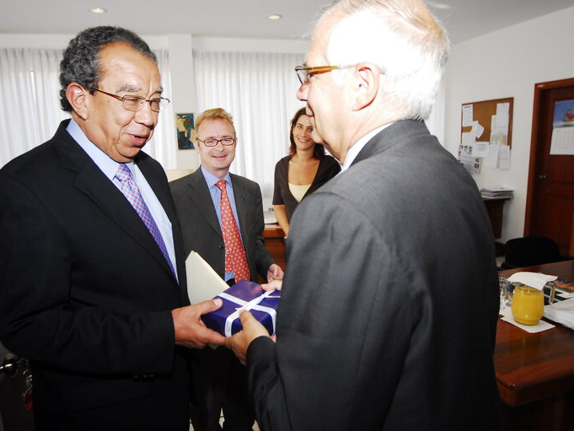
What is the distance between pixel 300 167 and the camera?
307 cm

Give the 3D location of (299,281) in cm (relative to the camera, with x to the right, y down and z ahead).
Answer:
(2, 11, 63)

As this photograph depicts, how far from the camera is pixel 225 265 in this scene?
1.92m

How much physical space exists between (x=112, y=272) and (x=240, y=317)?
1.21 ft

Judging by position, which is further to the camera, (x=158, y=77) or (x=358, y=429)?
(x=158, y=77)

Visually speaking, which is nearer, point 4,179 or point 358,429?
point 358,429

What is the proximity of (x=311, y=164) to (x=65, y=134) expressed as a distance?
2.15 metres

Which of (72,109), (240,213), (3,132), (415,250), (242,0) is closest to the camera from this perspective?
(415,250)

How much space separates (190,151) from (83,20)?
6.64ft

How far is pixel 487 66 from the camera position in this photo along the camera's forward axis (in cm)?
569

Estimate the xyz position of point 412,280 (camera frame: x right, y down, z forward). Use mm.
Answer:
(192, 99, 576)

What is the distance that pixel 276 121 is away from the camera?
6.00m

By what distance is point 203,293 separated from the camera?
127cm

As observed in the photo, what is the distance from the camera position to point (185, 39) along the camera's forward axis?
5335 millimetres

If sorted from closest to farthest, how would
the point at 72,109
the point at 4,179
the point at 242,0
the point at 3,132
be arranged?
1. the point at 4,179
2. the point at 72,109
3. the point at 242,0
4. the point at 3,132

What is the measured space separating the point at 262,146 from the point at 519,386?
5.29 m

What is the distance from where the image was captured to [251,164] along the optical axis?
602 cm

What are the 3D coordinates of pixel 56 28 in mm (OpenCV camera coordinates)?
(-2926, -2380, 4783)

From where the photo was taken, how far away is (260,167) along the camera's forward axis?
604cm

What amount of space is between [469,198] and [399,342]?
31 centimetres

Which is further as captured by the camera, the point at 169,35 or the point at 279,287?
the point at 169,35

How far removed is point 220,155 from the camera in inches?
79.0

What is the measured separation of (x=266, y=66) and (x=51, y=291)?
18.3 feet
